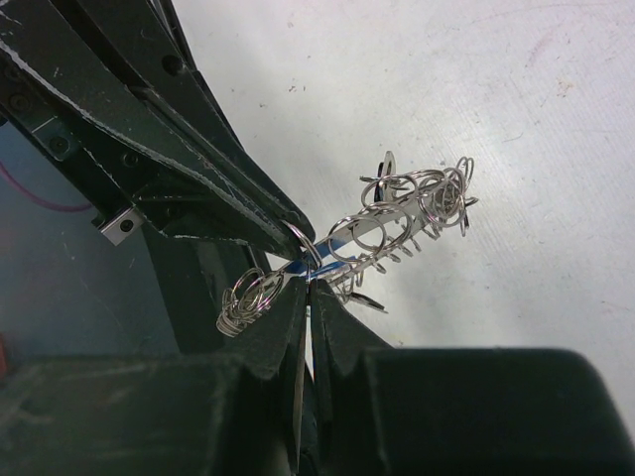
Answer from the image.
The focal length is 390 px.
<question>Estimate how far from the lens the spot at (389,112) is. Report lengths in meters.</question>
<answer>Around 0.424 m.</answer>
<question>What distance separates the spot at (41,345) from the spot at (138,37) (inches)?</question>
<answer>approx 24.3 in</answer>
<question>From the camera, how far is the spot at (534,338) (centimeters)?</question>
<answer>Somewhere near 35.9 cm.</answer>
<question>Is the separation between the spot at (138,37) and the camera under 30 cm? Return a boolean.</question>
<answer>True</answer>
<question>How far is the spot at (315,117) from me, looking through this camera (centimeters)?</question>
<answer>Roughly 45.5 cm from the viewpoint.</answer>
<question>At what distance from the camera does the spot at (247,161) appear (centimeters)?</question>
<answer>Roughly 13.9 cm from the viewpoint.</answer>
